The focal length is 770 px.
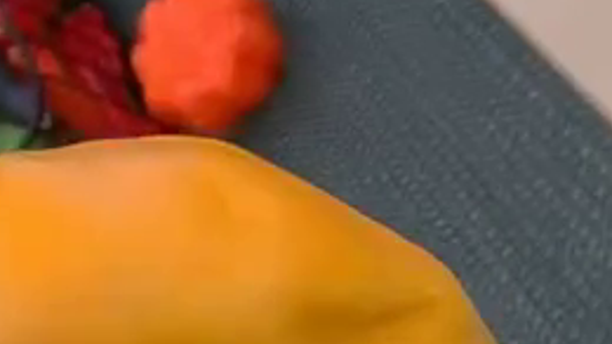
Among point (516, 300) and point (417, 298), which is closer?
point (417, 298)

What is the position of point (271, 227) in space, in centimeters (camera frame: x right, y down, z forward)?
(-0.4, 0.6, 8.2)

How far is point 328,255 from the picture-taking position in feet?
0.267

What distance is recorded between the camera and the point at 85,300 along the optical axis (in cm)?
7.8

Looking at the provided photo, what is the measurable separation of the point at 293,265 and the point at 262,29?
1.022 ft

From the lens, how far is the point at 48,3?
476 mm

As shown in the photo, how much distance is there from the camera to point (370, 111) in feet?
1.233

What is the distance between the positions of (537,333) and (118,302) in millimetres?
271

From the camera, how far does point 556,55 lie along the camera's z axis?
0.329 metres

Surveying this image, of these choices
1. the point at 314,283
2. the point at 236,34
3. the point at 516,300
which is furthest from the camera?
the point at 236,34

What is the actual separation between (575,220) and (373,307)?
0.835 ft

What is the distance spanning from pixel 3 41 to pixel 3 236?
41.0 centimetres

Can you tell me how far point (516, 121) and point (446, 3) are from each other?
6.4 cm

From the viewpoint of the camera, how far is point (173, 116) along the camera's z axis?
38.8 centimetres

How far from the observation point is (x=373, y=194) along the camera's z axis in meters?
0.371

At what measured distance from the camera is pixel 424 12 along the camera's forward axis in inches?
14.38

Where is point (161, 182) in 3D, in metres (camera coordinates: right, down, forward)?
(-0.017, 0.001, 0.087)

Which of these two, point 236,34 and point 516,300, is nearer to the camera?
point 516,300

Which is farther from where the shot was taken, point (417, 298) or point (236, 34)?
point (236, 34)

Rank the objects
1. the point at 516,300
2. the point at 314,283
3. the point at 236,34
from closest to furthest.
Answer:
the point at 314,283 → the point at 516,300 → the point at 236,34

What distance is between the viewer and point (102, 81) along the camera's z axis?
1.460 ft

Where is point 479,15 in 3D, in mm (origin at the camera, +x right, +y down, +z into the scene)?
(72, -66, 350)

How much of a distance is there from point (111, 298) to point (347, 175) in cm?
30.5
